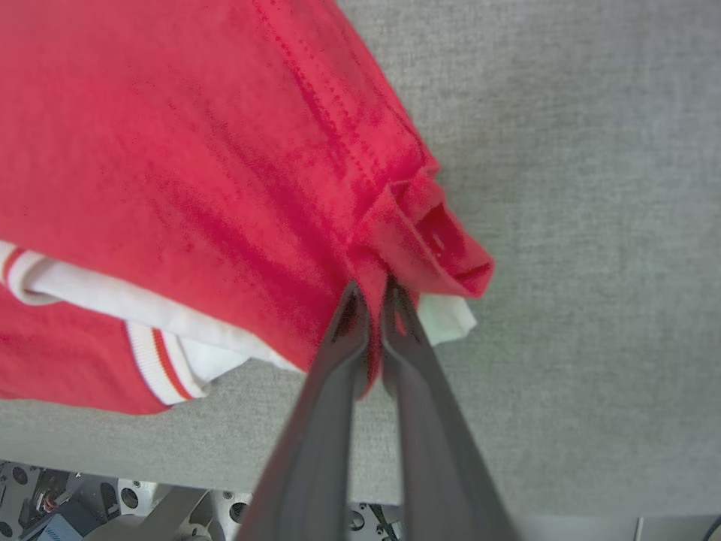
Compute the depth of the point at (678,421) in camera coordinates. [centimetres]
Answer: The point at (678,421) sits about 12.0 centimeters away.
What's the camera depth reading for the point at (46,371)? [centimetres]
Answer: Close to 13.9 centimeters.
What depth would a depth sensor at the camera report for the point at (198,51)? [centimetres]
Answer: Roughly 10.8 centimeters.
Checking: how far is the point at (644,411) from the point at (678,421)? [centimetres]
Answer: Around 1.4 centimeters.
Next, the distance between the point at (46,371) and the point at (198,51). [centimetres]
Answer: 13.0 centimeters or so.
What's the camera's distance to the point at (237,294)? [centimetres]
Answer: The camera is 11.6 centimeters from the point at (237,294).
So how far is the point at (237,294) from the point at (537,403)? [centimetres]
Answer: It comes to 10.9 centimeters.
